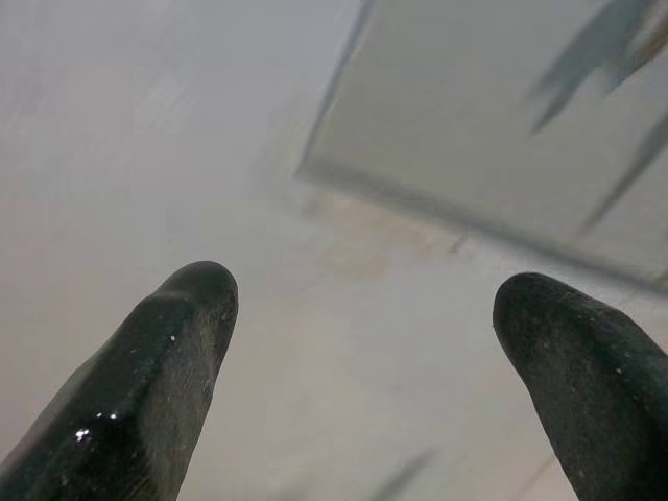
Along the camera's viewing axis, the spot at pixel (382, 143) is 6.9 in out.
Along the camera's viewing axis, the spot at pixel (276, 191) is 6.9 in out.
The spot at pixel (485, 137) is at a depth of 7.1 in.
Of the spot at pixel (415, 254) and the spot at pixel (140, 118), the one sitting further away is the spot at pixel (415, 254).
